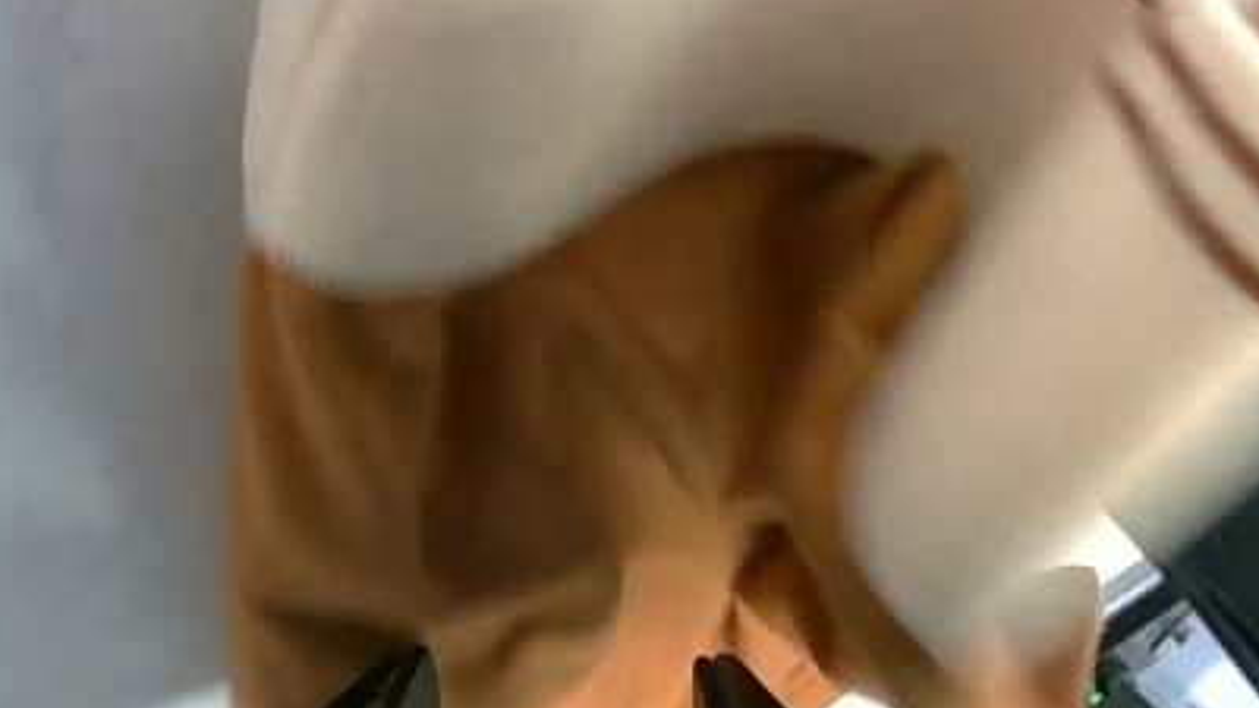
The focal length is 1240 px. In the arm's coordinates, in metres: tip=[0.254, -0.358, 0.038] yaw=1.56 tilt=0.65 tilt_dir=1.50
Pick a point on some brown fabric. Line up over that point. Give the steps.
Brown fabric: at (558, 476)
Spot straight below the gripper: (555, 656)
Offset right in the image: about 0.006 m
Offset up in the image: about 0.025 m
Image right, in the arm's axes = (cos(yaw), sin(yaw)) = (cos(1.56), sin(1.56)) = (0.011, 1.000)
Image up, in the arm's axes = (-sin(yaw), cos(yaw)) = (-1.000, 0.011)
Move = offset right * image right + offset up * image up = 0.006 * (0.011, 1.000) + 0.025 * (-1.000, 0.011) = (-0.025, 0.006) m
New position = tip + move = (0.254, -0.358) + (-0.025, 0.006) = (0.229, -0.352) m
Length of the move = sqrt((-0.025)^2 + 0.006^2) = 0.026 m
Lined up already (within 0.02 m)? 0.026 >= 0.02, so no
